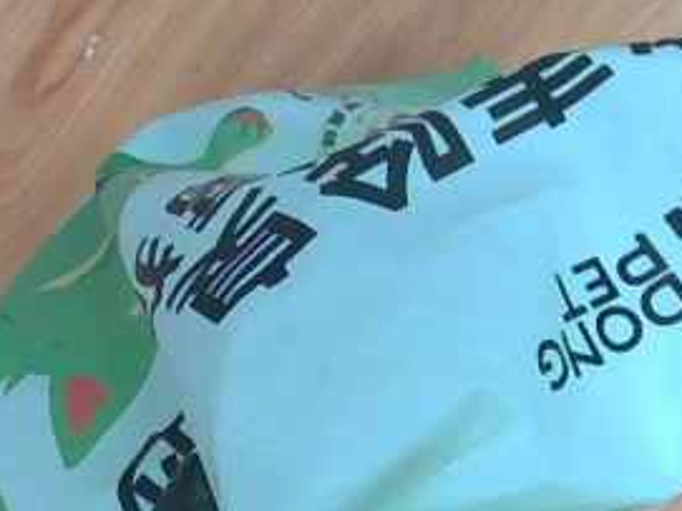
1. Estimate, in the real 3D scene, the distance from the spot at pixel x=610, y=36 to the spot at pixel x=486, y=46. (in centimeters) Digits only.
4.5
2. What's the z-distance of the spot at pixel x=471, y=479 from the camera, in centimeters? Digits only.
11.9
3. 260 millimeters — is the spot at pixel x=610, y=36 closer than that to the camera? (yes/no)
No.
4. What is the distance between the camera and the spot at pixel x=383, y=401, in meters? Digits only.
0.118
